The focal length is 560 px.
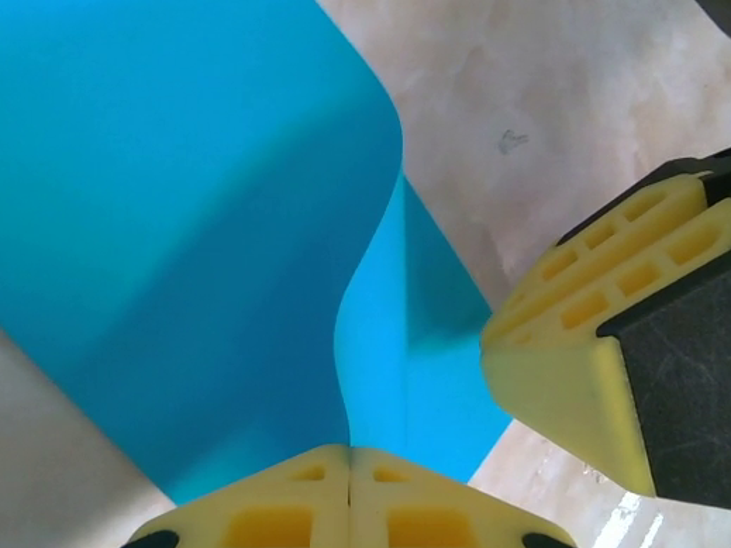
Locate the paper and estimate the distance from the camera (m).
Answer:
(158, 212), 0.113 m

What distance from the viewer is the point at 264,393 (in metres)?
0.126

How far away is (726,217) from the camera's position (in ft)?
0.324

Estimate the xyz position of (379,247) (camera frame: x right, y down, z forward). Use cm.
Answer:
(0.4, -0.7, 14.4)

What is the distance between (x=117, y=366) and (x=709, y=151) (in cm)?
26.2

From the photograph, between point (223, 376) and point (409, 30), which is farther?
point (409, 30)

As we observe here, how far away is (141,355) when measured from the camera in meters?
0.110

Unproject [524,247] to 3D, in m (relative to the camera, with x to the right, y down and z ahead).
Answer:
(0.051, -0.009, 0.179)

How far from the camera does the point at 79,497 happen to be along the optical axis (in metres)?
0.103

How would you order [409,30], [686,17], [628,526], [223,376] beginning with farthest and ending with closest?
[686,17]
[628,526]
[409,30]
[223,376]

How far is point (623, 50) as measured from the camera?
216 millimetres

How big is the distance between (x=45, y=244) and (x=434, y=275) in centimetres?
9.7

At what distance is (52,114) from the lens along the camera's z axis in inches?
4.00

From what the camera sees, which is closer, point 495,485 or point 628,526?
point 495,485

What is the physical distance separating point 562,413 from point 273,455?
64 mm

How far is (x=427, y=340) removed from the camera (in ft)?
0.503

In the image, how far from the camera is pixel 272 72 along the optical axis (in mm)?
129

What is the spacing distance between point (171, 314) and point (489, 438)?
102 mm
